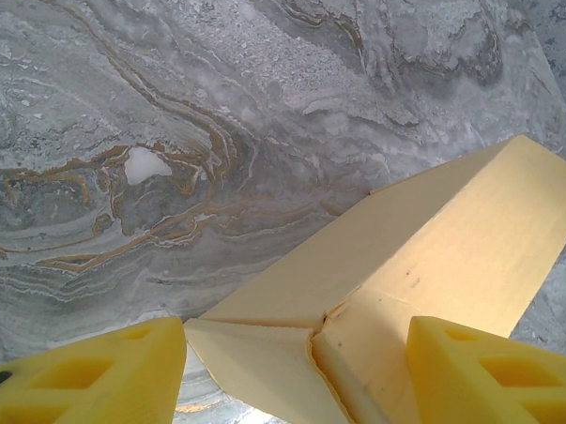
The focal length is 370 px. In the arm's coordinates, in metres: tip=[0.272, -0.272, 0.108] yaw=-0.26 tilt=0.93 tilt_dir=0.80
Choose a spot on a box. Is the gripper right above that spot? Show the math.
Box: pixel (435, 246)
Going straight down, the gripper lands at: (293, 337)
Error right in the picture ≈ 0.047 m
Error up in the picture ≈ 0.027 m
Picture right, in the arm's axes = (cos(yaw), sin(yaw)) = (cos(-0.26), sin(-0.26)) = (0.966, -0.257)
Picture up, in the arm's axes = (-sin(yaw), cos(yaw)) = (0.257, 0.966)
Move = error right × picture right + error up × picture up = 0.047 × (0.966, -0.257) + 0.027 × (0.257, 0.966) = (0.052, 0.014) m
Target = tip + move = (0.272, -0.272) + (0.052, 0.014) = (0.324, -0.258) m
Length of the move = √(0.052² + 0.014²) = 0.054 m
Lined up (within 0.02 m)? 0.054 ≥ 0.02, so no
